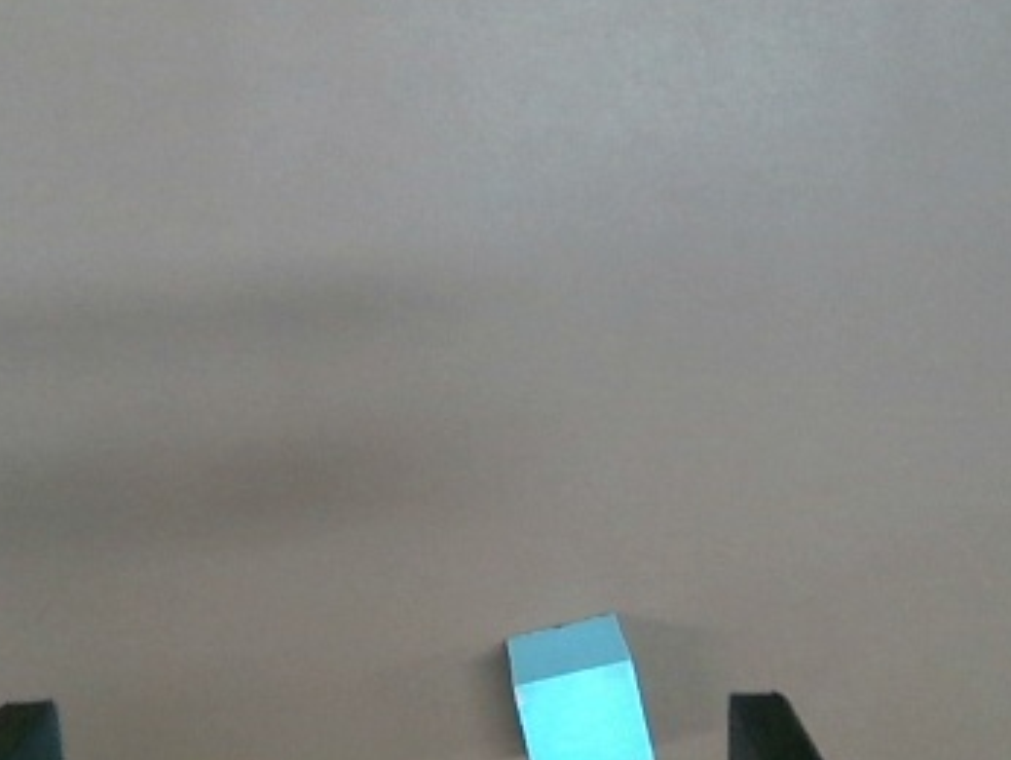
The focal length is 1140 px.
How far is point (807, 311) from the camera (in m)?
0.598
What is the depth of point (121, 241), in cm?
58.8
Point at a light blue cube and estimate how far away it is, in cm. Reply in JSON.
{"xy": [580, 700], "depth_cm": 56.9}
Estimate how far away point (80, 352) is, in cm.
59.6
